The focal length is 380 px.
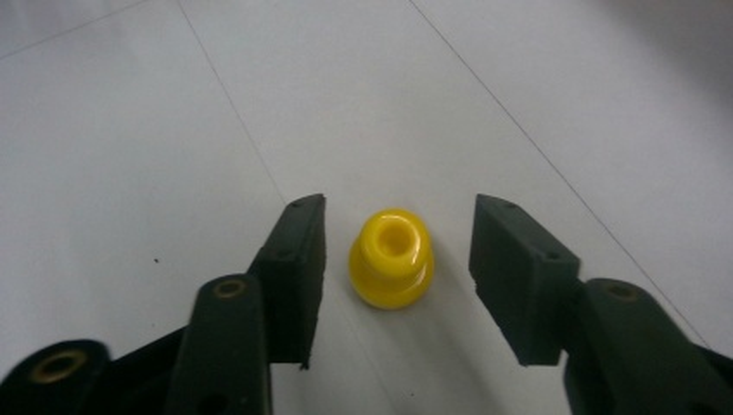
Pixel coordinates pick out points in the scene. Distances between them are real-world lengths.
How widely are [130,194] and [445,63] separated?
134mm

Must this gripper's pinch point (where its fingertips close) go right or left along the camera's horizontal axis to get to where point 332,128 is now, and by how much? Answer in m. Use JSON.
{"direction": "left", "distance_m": 0.022}

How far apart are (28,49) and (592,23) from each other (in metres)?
0.246

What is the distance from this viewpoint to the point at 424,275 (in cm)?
11.1

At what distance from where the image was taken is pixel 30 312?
0.125 metres

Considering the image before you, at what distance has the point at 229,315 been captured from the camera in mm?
58

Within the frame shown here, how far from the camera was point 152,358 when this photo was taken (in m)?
0.060

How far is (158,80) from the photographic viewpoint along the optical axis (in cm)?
15.7

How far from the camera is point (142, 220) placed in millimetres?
135

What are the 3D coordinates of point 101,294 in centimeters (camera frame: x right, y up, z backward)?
(-8.9, -3.0, -12.6)

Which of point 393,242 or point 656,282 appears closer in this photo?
point 393,242

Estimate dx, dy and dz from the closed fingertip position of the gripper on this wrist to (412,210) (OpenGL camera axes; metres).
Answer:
(0.008, 0.005, -0.022)

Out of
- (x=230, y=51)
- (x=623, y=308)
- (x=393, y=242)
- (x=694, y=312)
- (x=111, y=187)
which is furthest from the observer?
(x=230, y=51)

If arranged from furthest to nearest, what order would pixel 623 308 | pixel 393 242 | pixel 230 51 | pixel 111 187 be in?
pixel 230 51 → pixel 111 187 → pixel 393 242 → pixel 623 308

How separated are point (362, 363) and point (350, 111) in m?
0.093

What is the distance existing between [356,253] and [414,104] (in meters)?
0.070

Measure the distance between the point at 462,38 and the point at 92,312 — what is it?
0.174 meters

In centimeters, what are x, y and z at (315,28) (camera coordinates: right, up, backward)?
(-2.2, 7.9, -16.5)

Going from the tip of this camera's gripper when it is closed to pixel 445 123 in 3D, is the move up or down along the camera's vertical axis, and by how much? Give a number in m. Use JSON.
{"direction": "up", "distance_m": 0.039}

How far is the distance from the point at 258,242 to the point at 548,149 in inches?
4.40

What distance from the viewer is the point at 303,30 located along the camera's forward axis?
0.165 m

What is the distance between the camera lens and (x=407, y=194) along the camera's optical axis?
0.447 ft

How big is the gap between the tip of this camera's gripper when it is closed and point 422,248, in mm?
23

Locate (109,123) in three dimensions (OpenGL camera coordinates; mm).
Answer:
(-103, 34, -150)

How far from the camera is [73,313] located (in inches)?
4.88

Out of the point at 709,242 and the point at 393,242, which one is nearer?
the point at 393,242
